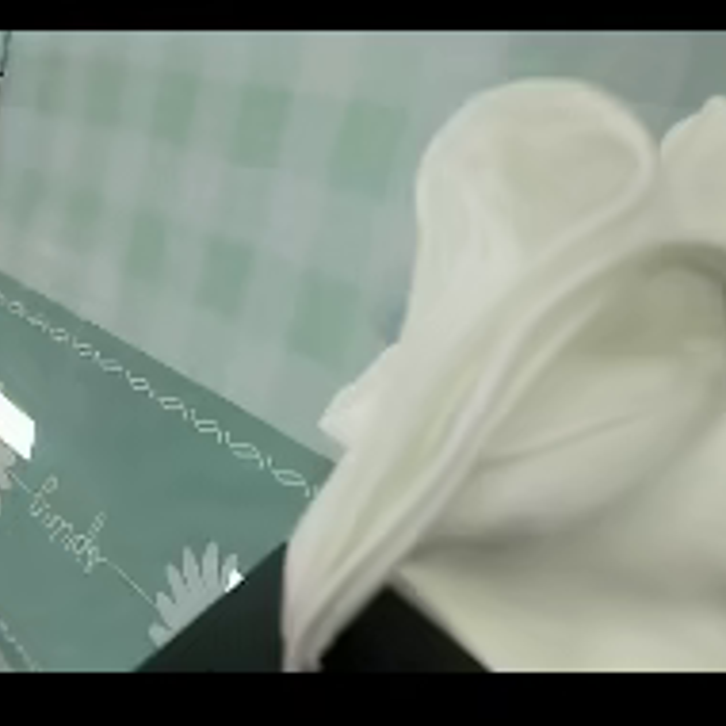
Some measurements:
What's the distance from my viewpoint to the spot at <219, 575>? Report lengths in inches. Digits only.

18.2

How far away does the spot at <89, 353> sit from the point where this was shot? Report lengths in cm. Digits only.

56.3

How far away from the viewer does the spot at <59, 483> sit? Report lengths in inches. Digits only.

23.0

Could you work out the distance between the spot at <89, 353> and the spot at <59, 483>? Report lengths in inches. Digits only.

3.8

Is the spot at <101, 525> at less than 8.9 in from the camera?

No.

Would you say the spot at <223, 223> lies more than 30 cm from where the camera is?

Yes.

